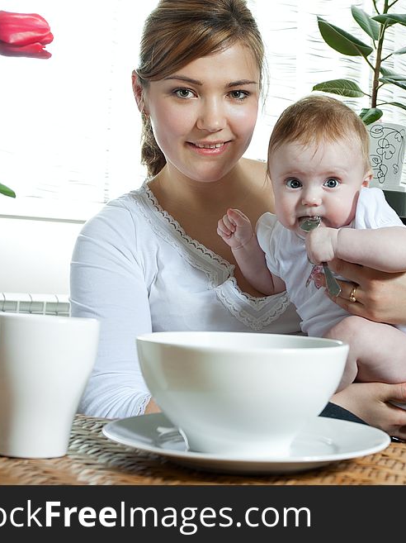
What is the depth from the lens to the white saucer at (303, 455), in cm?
54.1
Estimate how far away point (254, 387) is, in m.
0.471
